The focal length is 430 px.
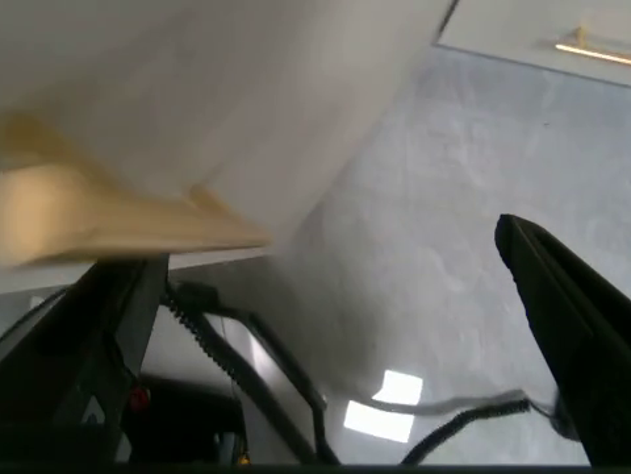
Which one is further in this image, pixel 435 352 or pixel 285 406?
pixel 435 352

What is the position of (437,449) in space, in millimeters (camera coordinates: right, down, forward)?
(204, 356, 724)

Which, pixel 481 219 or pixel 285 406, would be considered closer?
pixel 285 406

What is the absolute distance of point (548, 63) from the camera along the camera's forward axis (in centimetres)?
64.6

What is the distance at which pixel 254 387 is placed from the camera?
508 mm

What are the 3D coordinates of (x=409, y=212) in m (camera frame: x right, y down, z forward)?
(0.158, -0.041, 0.727)

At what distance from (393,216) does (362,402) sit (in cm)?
31.9

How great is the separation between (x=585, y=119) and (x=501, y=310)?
13.90 inches

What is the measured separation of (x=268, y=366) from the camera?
1.709 feet

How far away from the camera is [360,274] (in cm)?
73.0

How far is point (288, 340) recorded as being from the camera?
0.737 meters

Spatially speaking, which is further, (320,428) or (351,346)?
(351,346)

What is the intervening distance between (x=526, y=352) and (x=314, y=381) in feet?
1.163

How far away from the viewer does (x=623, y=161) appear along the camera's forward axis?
2.386 ft

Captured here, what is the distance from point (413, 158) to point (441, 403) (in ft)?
1.355

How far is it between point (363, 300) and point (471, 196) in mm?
250

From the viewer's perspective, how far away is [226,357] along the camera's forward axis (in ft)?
1.664

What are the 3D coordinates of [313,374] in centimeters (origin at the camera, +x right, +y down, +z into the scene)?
(-0.3, 23.4, 73.6)

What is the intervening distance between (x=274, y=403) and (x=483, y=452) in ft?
1.374

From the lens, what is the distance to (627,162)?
28.63 inches

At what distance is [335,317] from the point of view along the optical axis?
0.733 m
